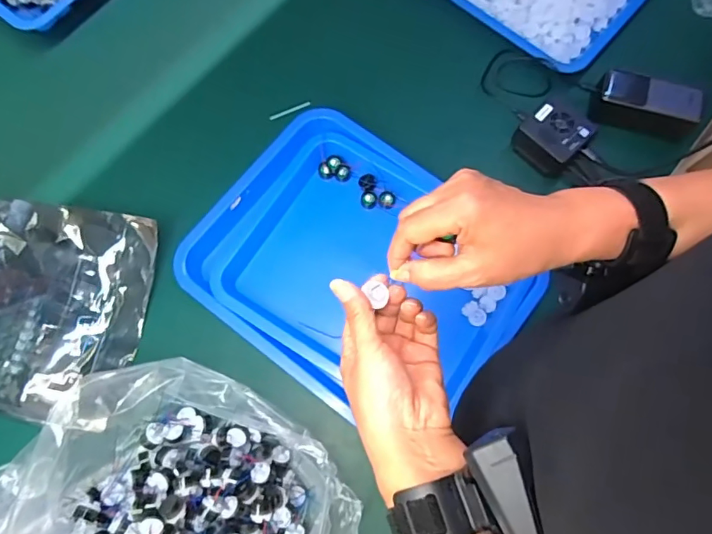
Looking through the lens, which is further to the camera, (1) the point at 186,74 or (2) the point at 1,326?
(1) the point at 186,74

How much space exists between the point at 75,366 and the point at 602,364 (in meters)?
0.546

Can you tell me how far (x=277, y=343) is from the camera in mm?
574

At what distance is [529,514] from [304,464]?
1.080ft

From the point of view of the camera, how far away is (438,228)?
323mm

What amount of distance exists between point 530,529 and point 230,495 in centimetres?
33.5

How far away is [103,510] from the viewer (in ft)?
1.602

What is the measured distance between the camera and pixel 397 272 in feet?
1.162

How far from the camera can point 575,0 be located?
70.5 cm

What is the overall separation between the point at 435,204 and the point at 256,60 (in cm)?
57.7

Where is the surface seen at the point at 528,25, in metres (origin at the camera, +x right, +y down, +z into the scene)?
(0.242, -0.336, 0.702)

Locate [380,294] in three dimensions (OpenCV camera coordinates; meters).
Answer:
(0.019, 0.021, 0.365)

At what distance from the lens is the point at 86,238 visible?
625mm

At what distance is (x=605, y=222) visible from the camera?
32.5 centimetres

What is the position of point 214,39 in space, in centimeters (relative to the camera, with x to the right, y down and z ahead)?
(-22.9, -36.8, 82.9)

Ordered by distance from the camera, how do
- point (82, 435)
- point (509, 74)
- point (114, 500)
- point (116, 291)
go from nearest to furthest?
point (114, 500)
point (82, 435)
point (116, 291)
point (509, 74)

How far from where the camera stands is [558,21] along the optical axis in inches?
27.50

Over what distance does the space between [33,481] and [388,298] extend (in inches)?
16.49

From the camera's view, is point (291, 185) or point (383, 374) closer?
point (383, 374)

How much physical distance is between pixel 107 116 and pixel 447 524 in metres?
0.820

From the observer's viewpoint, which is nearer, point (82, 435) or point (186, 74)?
point (82, 435)

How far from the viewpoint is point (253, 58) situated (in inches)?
31.00

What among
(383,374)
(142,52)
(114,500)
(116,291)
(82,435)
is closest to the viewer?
(383,374)
